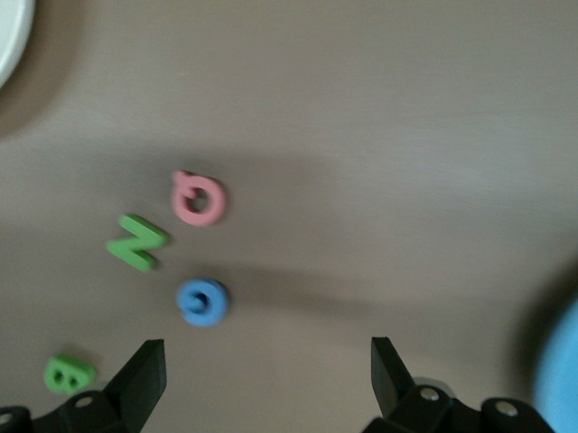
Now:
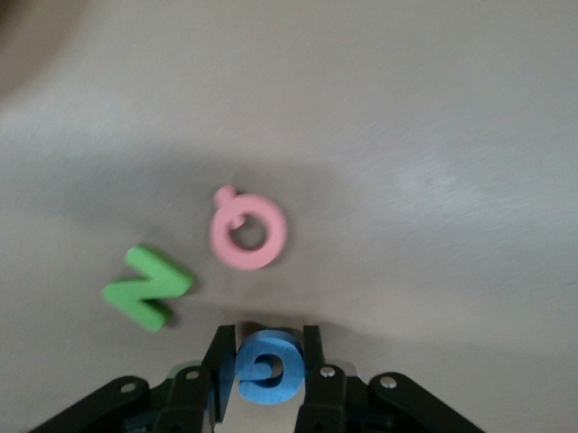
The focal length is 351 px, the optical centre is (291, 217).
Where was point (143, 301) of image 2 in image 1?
[134, 251]
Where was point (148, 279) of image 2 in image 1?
[136, 236]
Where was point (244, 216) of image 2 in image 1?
[193, 190]
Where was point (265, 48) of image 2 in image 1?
[202, 71]
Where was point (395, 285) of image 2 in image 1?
[304, 234]
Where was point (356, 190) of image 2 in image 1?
[272, 168]
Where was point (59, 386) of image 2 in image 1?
[85, 311]
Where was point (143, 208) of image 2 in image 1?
[129, 188]
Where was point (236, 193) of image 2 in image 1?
[186, 174]
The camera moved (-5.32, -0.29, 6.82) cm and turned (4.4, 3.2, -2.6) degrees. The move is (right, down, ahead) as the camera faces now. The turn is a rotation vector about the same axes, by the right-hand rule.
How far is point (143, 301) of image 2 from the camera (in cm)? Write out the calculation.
In image 1: (134, 251)
Lens distortion: small
Corrected for the turn = (134, 251) rotated by (-4.4, -3.2, 2.6) degrees = (106, 272)
Shift in x = 106 − 143 = -37 px
Pixels from centre = 106 − 291 = -185 px
Depth = (focal length × move right − pixels from centre × move ahead) ÷ shift = (351 × (-5.32) − (-185) × 6.82) ÷ (-37) = (-1867.32 − (-1261.7)) ÷ (-37) = -605.62 ÷ (-37) = 16.4 cm
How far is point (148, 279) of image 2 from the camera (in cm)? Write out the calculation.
In image 1: (136, 236)
Lens distortion: small
Corrected for the turn = (136, 236) rotated by (-4.4, -3.2, 2.6) degrees = (109, 256)
Shift in x = 109 − 148 = -39 px
Pixels from centre = 109 − 291 = -182 px
Depth = (focal length × move right − pixels from centre × move ahead) ÷ shift = (351 × (-5.32) − (-182) × 6.82) ÷ (-39) = (-1867.32 − (-1241.24)) ÷ (-39) = -626.08 ÷ (-39) = 16.1 cm
